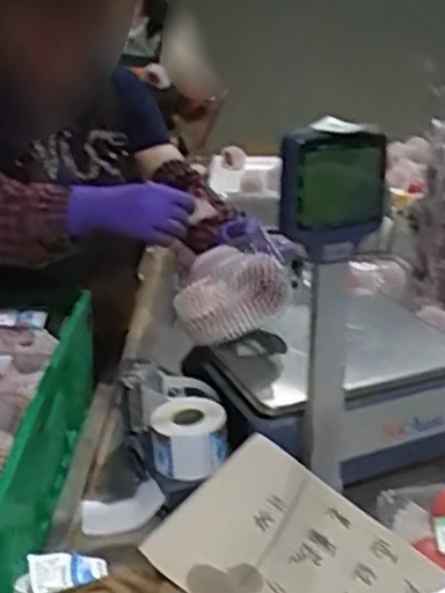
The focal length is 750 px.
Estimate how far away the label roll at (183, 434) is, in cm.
95.6
